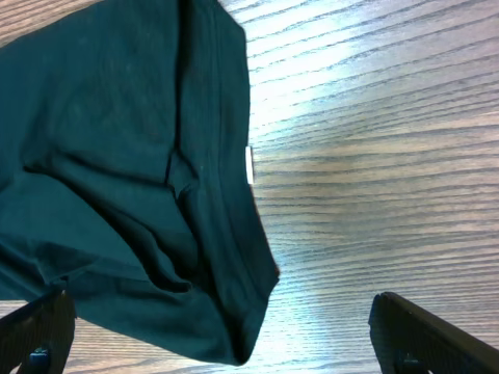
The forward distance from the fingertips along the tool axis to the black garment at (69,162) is 6.7 in.
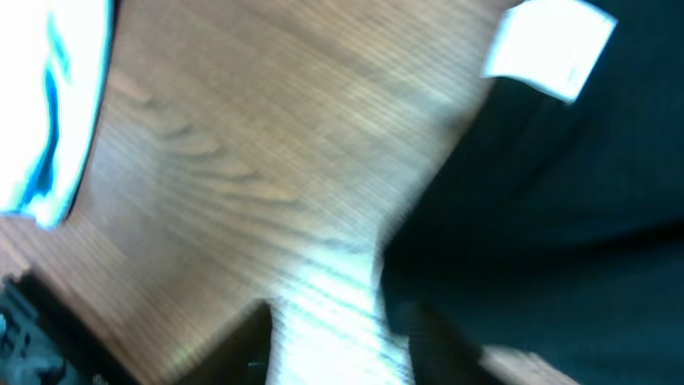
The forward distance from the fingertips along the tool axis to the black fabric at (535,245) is 2.9 in.
